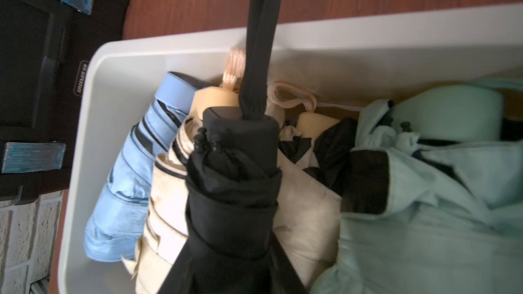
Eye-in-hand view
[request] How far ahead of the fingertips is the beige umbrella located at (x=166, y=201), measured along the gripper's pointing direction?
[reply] approximately 3.6 centimeters
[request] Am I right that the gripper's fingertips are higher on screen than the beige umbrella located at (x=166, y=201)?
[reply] no
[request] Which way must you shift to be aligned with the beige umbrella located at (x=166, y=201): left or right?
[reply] left
